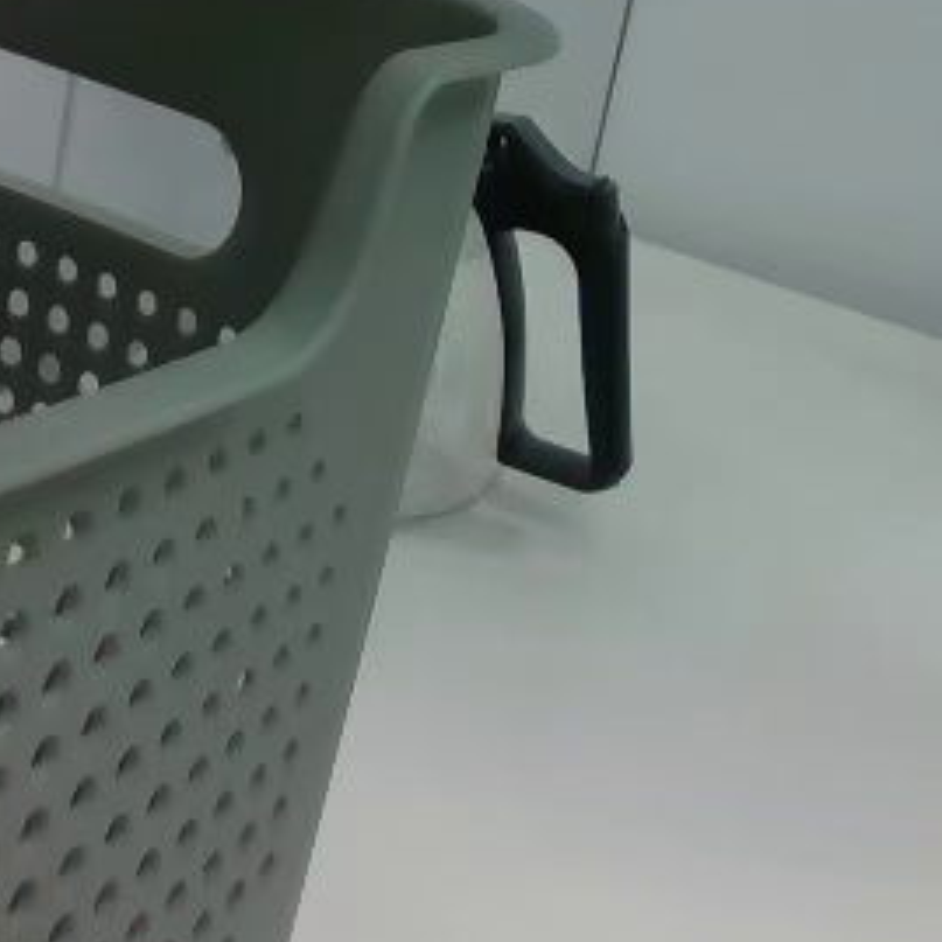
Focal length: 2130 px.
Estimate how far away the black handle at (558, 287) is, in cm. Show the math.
Real size ≈ 10.5 cm
Edge pixels: (545, 134), (576, 487)
Apparent size = √((576 - 545)² + (487 - 134)²) = 354 px
Depth = focal length × real size / apparent size = 2130 × 10.5 / 354 = 63.2 cm
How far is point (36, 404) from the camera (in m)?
0.416
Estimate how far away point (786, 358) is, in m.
0.831
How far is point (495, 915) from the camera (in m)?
0.435
